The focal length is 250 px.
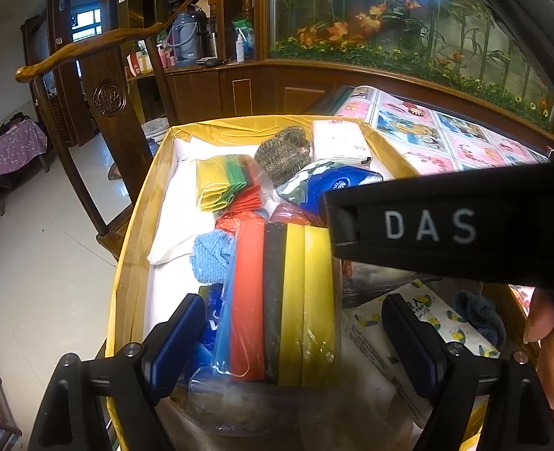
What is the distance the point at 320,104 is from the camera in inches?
18.89

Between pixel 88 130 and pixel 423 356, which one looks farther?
pixel 88 130

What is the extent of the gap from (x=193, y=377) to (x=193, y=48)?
163.1 cm

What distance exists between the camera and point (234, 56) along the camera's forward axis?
1.247 metres

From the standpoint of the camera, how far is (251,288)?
0.361ft

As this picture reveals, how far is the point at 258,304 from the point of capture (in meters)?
0.105

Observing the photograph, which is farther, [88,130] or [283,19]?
[88,130]

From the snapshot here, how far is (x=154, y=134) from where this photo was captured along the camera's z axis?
1.556 metres

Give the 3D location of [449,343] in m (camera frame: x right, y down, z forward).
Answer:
(0.059, 0.041, 0.066)

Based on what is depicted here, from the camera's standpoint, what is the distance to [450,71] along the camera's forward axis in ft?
2.965

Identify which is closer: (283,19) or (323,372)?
(323,372)

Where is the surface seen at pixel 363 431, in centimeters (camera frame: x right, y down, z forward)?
(3.4, 8.7, 7.5)

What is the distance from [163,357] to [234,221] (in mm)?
93

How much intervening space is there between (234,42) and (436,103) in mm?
1184

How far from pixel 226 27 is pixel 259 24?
0.730 ft

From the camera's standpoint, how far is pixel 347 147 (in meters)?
0.225

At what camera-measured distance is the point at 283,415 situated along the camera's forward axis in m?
0.086

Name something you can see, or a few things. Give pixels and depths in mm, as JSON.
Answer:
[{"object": "yellow box", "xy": [129, 261], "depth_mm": 135}, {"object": "black housing marked DAS", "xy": [459, 228], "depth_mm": 37}]
